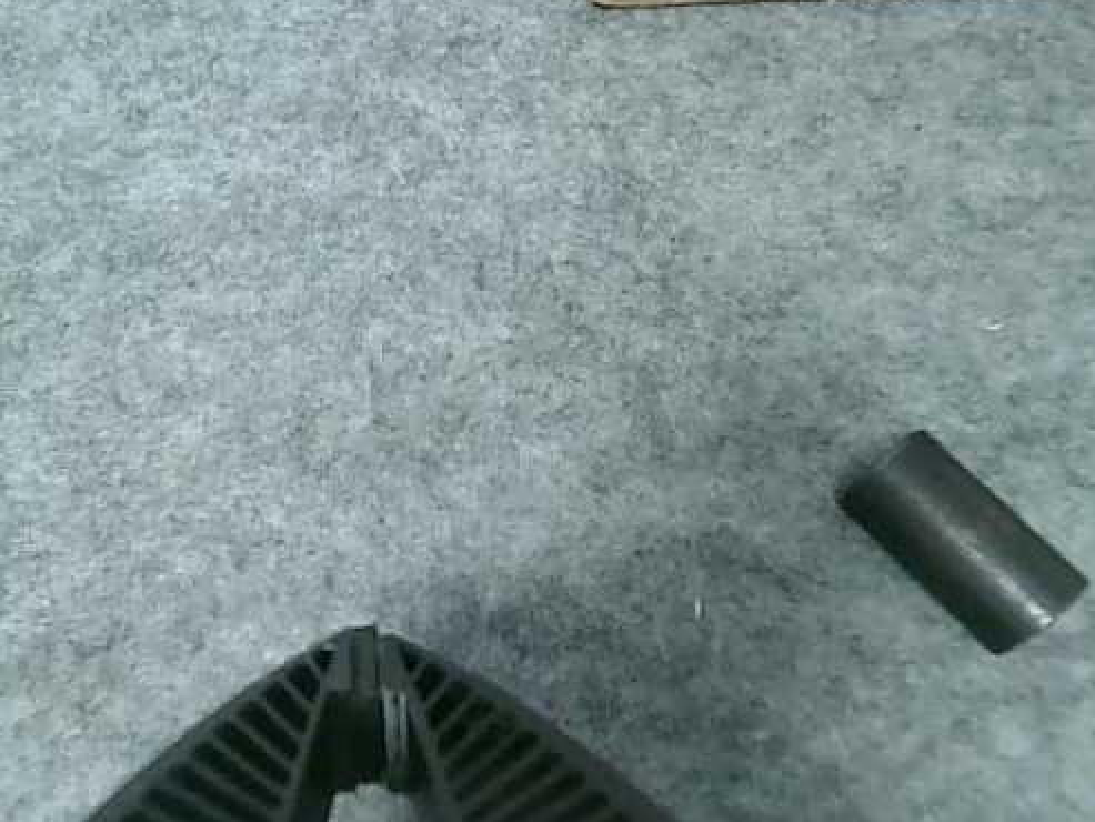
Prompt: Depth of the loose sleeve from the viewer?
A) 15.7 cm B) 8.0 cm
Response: A) 15.7 cm

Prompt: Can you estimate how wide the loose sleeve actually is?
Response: 1.8 cm

